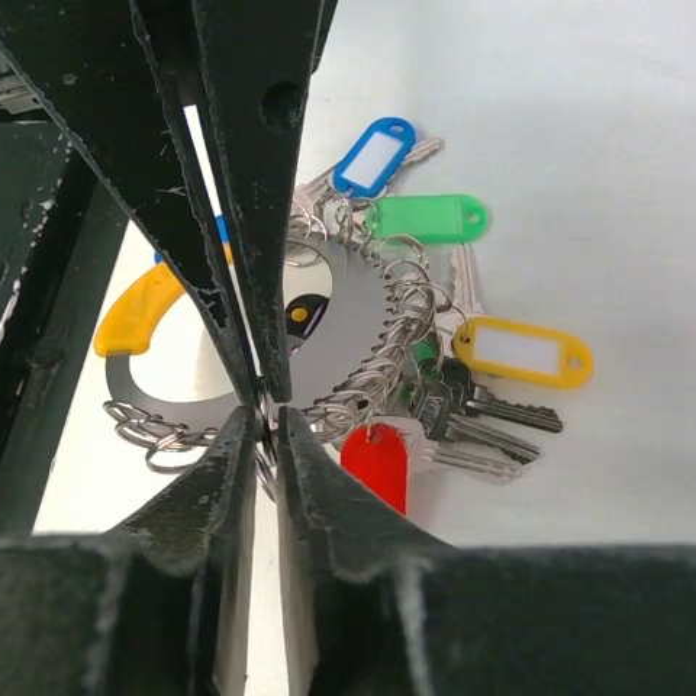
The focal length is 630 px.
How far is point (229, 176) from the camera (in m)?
0.110
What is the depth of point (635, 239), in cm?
24.0
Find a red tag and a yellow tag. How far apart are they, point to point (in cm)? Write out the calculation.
Red tag: at (376, 450), depth ≈ 20.1 cm
Yellow tag: at (534, 354), depth ≈ 22.6 cm
Offset in the image plane ≈ 6.9 cm
Depth offset = 22.6 − 20.1 = 2.5 cm
Straight-line distance = √(offset in the image plane² + depth offset²) = √(6.9² + 2.5²) = 7.3 cm
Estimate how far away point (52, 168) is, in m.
0.302
